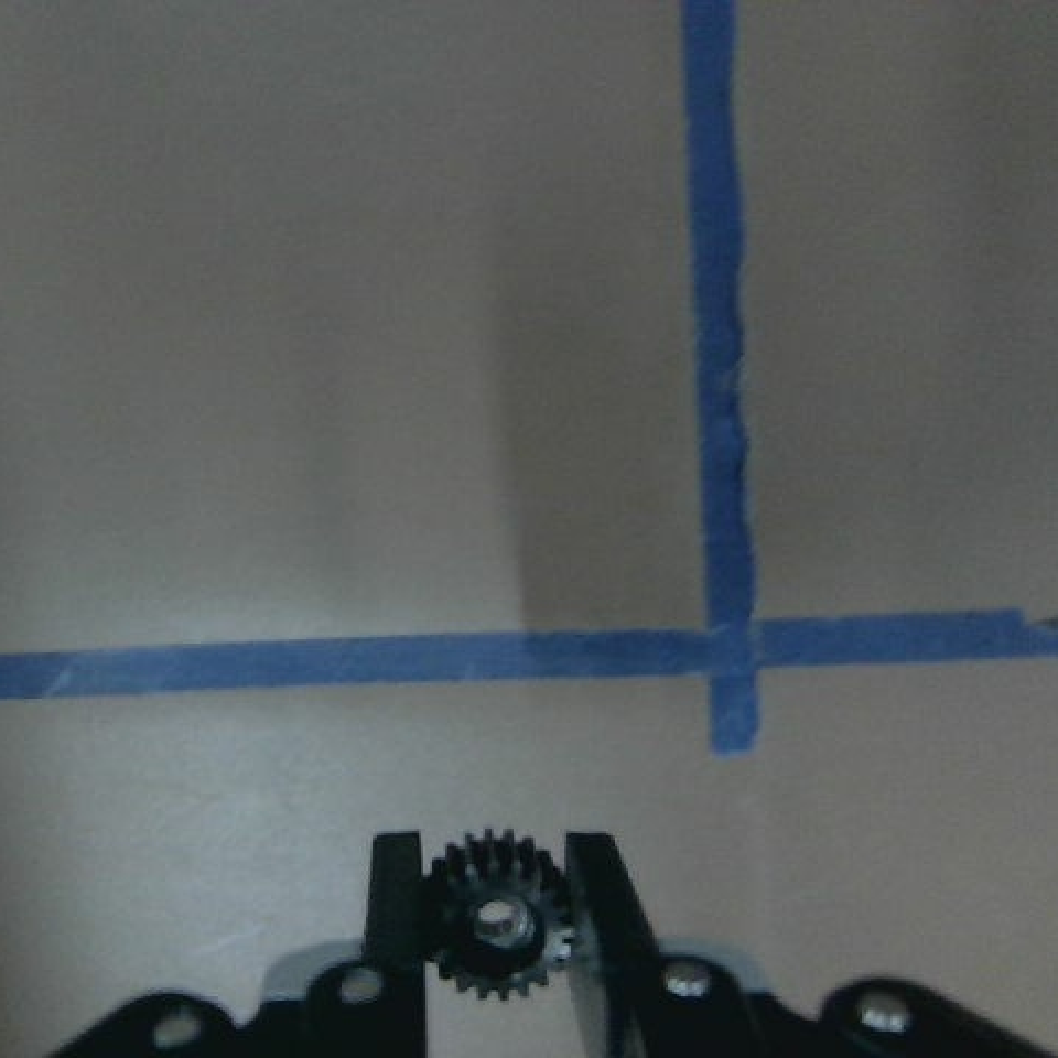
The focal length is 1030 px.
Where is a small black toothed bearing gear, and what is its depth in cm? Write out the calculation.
Location: (497, 893)
Endpoints: (493, 836), (505, 996)
Size in the image = √((505 - 493)² + (996 - 836)²) = 160 px
Real size ≈ 2.1 cm
Depth = focal length × real size / size in the image = 1030 × 2.1 / 160 = 13.5 cm
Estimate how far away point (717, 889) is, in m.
0.210
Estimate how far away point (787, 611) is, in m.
0.201
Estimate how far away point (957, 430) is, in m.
0.193
